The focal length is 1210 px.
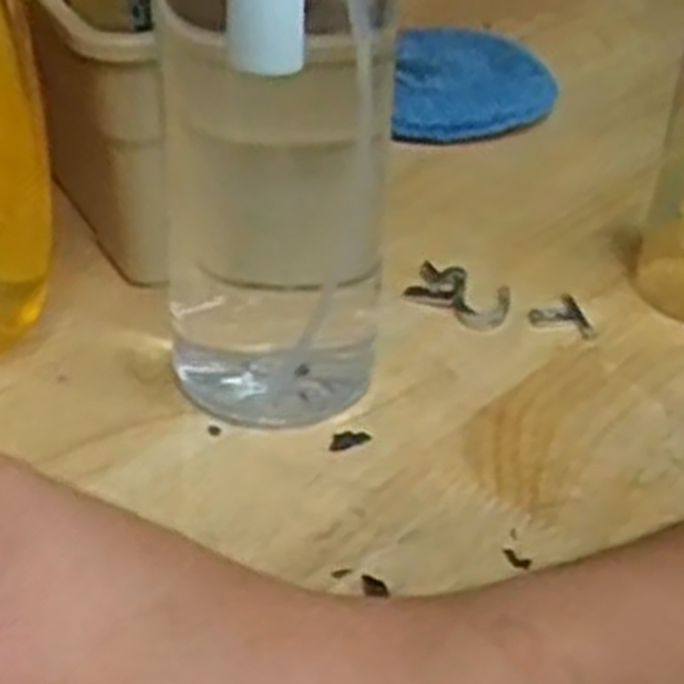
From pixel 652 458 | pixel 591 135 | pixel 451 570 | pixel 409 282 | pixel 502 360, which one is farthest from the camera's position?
pixel 591 135

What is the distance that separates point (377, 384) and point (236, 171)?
0.087 metres

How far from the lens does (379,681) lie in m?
0.187

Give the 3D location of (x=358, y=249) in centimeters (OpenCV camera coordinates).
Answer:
(0.5, -2.8, 37.1)

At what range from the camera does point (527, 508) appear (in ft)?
1.165

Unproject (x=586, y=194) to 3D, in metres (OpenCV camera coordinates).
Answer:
(0.106, -0.063, 0.525)

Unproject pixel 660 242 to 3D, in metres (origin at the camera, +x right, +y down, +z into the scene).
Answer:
(0.124, -0.039, 0.471)

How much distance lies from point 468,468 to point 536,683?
0.169 meters

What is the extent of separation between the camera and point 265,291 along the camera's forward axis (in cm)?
38.1

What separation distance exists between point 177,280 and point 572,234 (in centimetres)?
18.5

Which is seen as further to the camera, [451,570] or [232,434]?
[232,434]

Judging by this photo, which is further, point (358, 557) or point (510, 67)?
point (510, 67)

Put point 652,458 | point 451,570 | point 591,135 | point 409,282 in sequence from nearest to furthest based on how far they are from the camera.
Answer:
point 451,570, point 652,458, point 409,282, point 591,135

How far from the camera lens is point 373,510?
35.2cm

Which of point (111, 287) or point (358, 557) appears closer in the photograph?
point (358, 557)

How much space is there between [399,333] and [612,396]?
0.077m

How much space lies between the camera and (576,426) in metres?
0.389

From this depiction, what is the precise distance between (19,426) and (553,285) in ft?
0.667

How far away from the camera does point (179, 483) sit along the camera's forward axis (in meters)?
0.360

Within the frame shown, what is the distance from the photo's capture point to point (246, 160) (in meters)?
0.361

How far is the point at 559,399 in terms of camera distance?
1.313 ft

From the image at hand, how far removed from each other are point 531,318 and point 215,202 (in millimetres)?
131

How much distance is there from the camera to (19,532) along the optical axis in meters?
0.180
